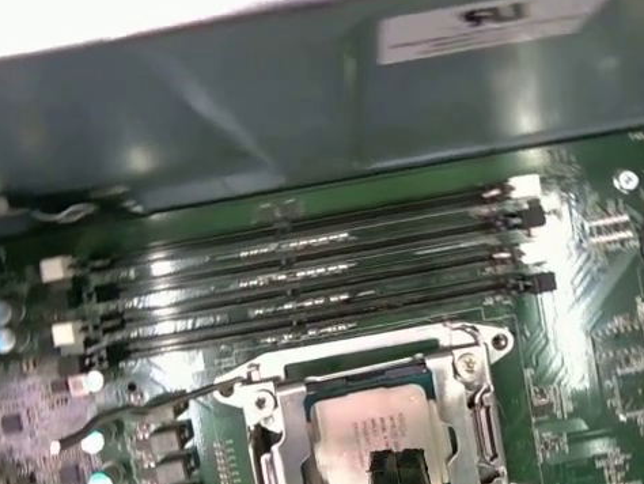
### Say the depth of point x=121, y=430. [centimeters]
About 18.9 cm.

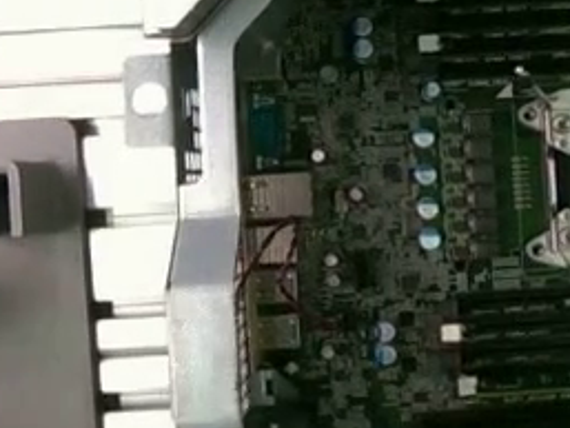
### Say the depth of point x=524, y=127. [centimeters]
About 35.4 cm.

